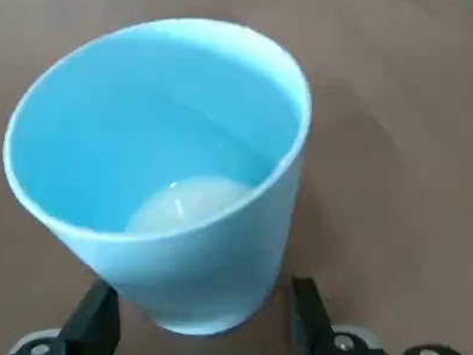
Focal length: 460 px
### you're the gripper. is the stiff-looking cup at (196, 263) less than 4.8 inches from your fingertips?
yes

